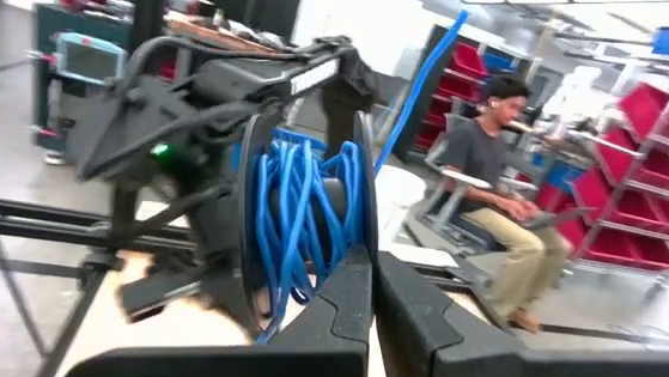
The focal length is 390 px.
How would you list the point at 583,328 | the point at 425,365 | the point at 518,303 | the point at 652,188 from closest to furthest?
the point at 425,365
the point at 518,303
the point at 583,328
the point at 652,188

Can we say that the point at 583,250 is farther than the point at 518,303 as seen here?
Yes

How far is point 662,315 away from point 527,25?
391.5cm

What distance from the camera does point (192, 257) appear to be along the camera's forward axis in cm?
66.7

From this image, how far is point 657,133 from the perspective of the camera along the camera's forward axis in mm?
2591

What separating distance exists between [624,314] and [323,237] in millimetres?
3683

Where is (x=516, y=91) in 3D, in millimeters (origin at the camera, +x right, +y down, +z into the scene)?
(985, -525, 2101)

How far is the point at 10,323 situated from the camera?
1.29 metres

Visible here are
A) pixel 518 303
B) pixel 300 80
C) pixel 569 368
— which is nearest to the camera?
pixel 569 368

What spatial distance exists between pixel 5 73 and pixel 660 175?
5205mm

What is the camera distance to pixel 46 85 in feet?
7.00

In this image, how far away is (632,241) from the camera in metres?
3.04

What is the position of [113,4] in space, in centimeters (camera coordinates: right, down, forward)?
(-120.9, -100.4, 212.1)

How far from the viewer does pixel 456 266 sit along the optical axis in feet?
3.13

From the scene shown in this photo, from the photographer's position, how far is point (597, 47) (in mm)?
5122

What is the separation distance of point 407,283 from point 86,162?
24.8 cm

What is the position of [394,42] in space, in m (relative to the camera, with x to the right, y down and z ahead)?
(0.748, -1.829, 4.894)

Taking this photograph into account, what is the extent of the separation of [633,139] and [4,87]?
4706 millimetres

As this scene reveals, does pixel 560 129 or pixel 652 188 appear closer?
pixel 652 188

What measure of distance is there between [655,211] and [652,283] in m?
0.93

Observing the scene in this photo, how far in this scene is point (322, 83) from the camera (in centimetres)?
47.3

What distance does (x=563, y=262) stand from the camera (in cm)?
214.4

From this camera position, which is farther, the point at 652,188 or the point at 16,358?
the point at 652,188
